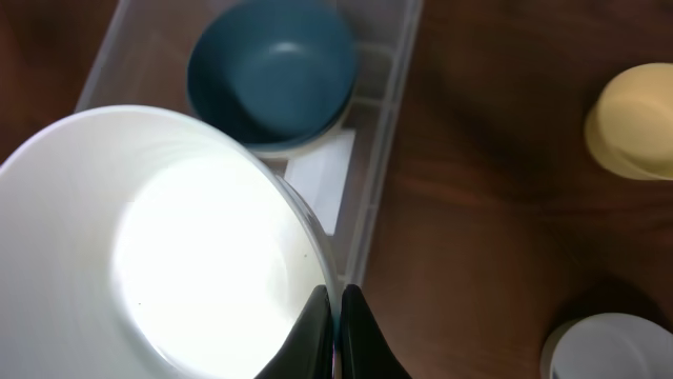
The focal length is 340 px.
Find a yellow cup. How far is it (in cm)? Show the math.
Pixel: (629, 120)
Endpoints: (629, 70), (629, 178)
Span in pixels = 178 - 70 = 108 px
Actual span ≈ 10.8 cm
Depth = focal length · actual span / span in pixels = 340 · 10.8 / 108 = 34.0 cm
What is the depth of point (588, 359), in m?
0.33
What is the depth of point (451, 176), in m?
0.38
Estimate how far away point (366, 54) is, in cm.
42.4
